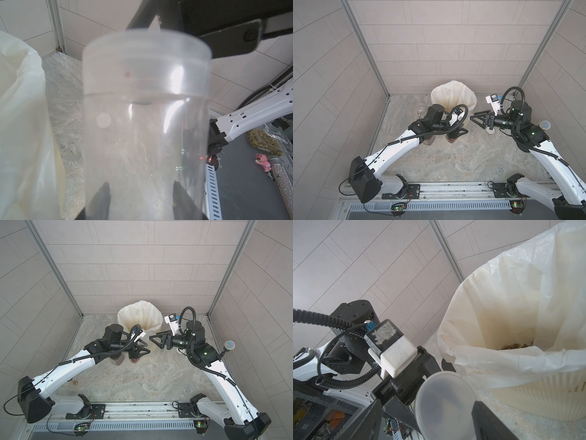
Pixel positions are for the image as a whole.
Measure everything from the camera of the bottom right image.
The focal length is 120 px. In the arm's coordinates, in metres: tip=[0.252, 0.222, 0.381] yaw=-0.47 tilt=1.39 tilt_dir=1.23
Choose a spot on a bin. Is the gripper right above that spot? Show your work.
Bin: at (542, 400)
Going straight down, the gripper lands at: (431, 409)
Offset right in the image ≈ 0.096 m
Offset up in the image ≈ 0.065 m
Image right, in the arm's axes = (cos(yaw), sin(yaw)) = (cos(-0.47), sin(-0.47)) = (0.892, -0.453)
Image up, in the arm's axes = (-sin(yaw), cos(yaw)) = (0.453, 0.892)
Move = offset right × image right + offset up × image up = 0.096 × (0.892, -0.453) + 0.065 × (0.453, 0.892) = (0.115, 0.014) m
New position = tip + move = (0.252, 0.222) + (0.115, 0.014) = (0.367, 0.236) m
Length of the move = √(0.115² + 0.014²) = 0.116 m
Lined up (within 0.02 m)? 0.116 ≥ 0.02, so no
